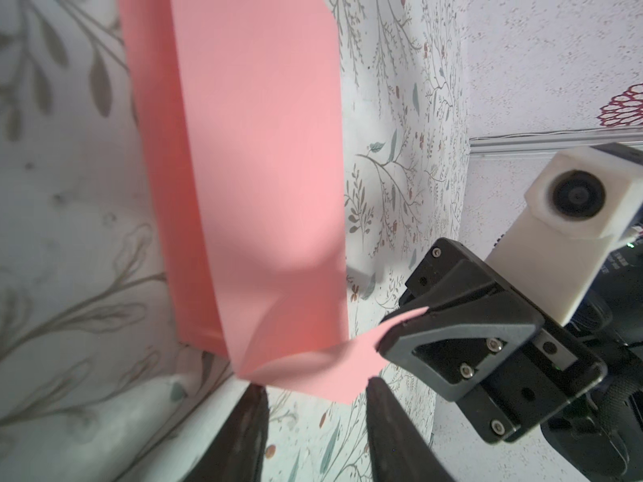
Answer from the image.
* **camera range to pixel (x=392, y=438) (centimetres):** 6.6
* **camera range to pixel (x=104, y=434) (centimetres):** 6.8
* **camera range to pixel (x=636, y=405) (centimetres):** 18.5
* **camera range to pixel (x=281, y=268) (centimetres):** 11.3
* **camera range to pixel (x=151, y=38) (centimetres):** 6.4
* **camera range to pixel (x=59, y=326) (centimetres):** 5.8
